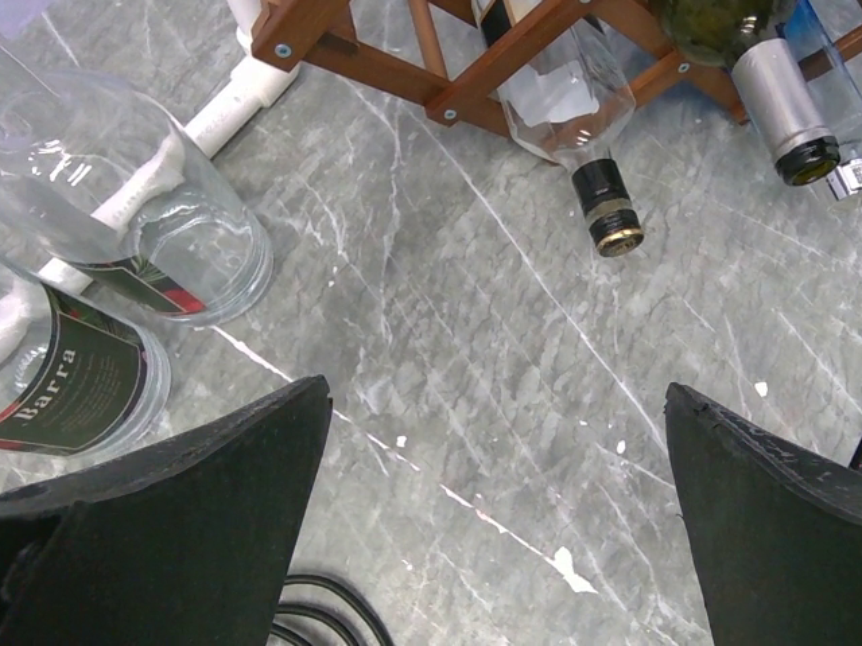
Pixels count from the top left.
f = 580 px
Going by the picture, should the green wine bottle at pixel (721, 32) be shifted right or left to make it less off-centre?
Left
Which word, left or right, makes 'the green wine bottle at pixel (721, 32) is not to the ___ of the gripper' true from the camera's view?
Left
